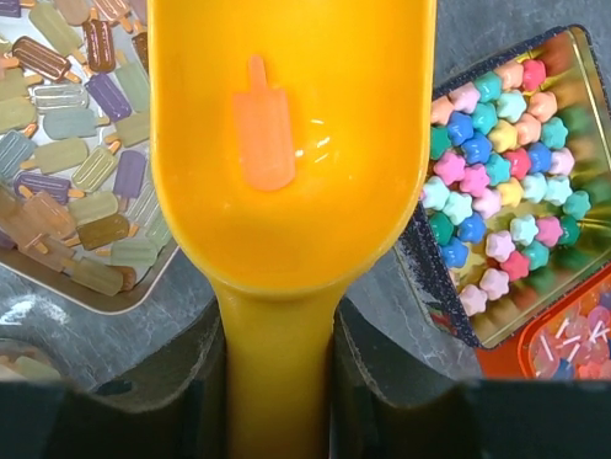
What's the as-the-crow-flies distance from the spot at (175, 266) to the spot at (63, 186)? Use cm. Roughly is fine. Tell me briefly.
Answer: They're about 8cm apart.
Please estimate how far the spot at (54, 142) lies from the spot at (605, 105). Use cm. Roughly is fine. Tell me briefly.
Answer: ~36cm
From the camera, how far is the spot at (605, 105)? Use cm. Roughly is fine. Tell me briefly.
Answer: It's about 34cm away.
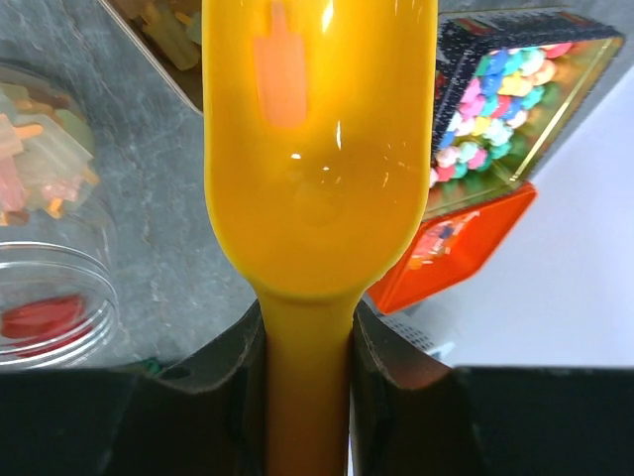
What's the as-the-crow-flies distance from the spot at (285, 270) to the spot at (113, 355)? Use cm. Roughly is fine. Tell me briefly.
Answer: They're about 37cm apart.
Please estimate how far the spot at (489, 329) lies from the spot at (540, 350). Use cm. Roughly is fine. Tell me briefly.
Answer: ~9cm
From the camera, how far is the spot at (113, 355)? Use cm. Roughly is fine. Tell me briefly.
Answer: It's about 39cm away.
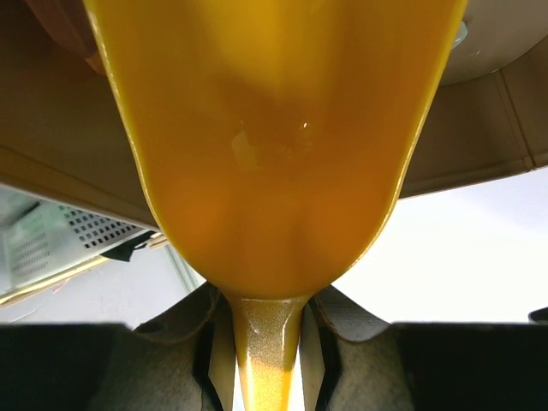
What's the as-the-crow-flies distance from the spot at (522, 162) to the spot at (326, 213)? Use cm. Roughly is fine. Tell me briefly.
Answer: They're about 14cm apart.
Please estimate how far the spot at (450, 109) lies from the spot at (452, 148). Use cm. Roughly is fine. Tell me briefly.
Answer: ~2cm
From the camera, how far is the spot at (408, 319)? Use cm. Roughly is fine. Tell me briefly.
Answer: It's about 66cm away.
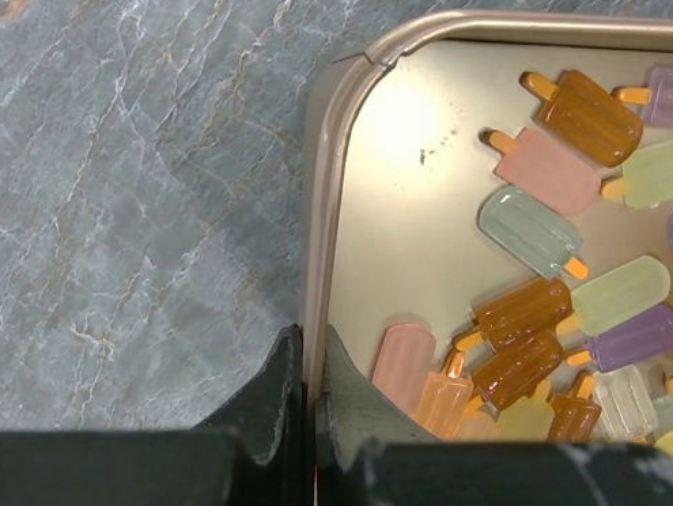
What's the as-the-crow-flies distance from the spot at (416, 108) to the spot at (558, 385)? Use cm. Roughly is fine. Tell me briefly.
Answer: They're about 10cm apart.
Please estimate how far the spot at (628, 340) lies from the spot at (68, 329). Use cm. Roughly is fine. Tell me briefly.
Answer: ~22cm
From the camera, how far is the spot at (628, 340)? Use cm. Roughly is fine. Tell me briefly.
Answer: It's about 18cm away.
